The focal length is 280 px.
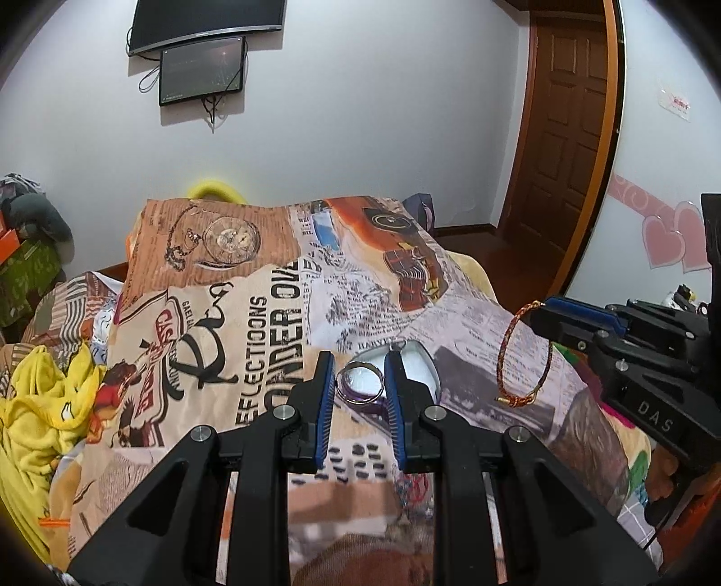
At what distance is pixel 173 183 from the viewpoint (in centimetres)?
103.1

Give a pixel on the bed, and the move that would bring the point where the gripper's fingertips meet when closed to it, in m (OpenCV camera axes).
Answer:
(486,378), offset (0.145, 0.067, 0.155)

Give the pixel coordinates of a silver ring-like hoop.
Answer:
[360,383]

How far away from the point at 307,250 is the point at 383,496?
0.49m

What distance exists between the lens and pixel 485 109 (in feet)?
4.79

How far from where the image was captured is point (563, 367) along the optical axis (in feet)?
0.99

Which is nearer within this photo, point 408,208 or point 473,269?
point 473,269

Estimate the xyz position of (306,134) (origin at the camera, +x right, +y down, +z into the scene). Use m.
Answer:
(-0.269, -0.766, 1.187)

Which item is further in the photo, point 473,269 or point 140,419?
point 473,269

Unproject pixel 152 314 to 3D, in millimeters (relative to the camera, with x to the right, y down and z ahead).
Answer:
(-366, 42, 386)

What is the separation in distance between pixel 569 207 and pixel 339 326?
1832 millimetres

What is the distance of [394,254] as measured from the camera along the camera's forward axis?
0.60 meters

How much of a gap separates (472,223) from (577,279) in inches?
46.56

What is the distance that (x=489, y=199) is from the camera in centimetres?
196.7

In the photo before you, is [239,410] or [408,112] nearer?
[239,410]

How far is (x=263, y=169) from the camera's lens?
120.7 centimetres

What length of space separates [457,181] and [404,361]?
1.78m

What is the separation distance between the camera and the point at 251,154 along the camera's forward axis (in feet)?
3.73

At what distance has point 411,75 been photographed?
1.17 metres
